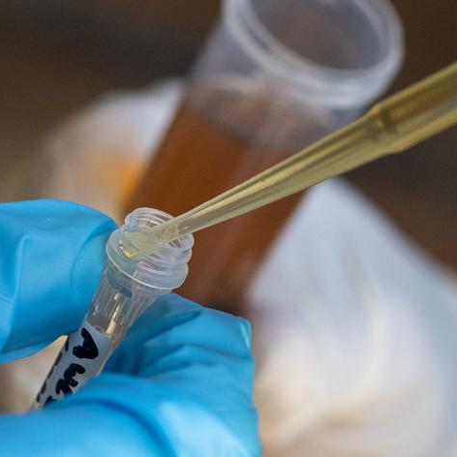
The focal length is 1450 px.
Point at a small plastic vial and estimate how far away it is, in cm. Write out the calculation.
Position in the image: (117, 305)
Edges: (38, 408), (169, 216)
Span in pixels = √((169 - 38)² + (408 - 216)²) = 232 px
True span ≈ 3.2 cm
Depth = focal length × true span / span in pixels = 1450 × 3.2 / 232 = 20.0 cm
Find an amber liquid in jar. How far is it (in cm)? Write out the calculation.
Position in the image: (212, 173)
Edges: (220, 106), (220, 307)
Span in pixels = 307 - 106 = 201 px
True span ≈ 4.2 cm
Depth = focal length × true span / span in pixels = 1450 × 4.2 / 201 = 30.3 cm
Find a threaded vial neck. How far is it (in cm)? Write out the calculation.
Position in the image: (154, 262)
Edges: (122, 225), (180, 285)
Span in pixels = √((180 - 122)² + (285 - 225)²) = 83 px
True span ≈ 1.1 cm
Depth = focal length × true span / span in pixels = 1450 × 1.1 / 83 = 19.2 cm
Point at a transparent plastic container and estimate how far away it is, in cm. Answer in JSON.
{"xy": [268, 100], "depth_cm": 30.2}
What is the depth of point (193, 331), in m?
0.201
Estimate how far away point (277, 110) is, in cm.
30.2
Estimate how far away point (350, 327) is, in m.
0.345
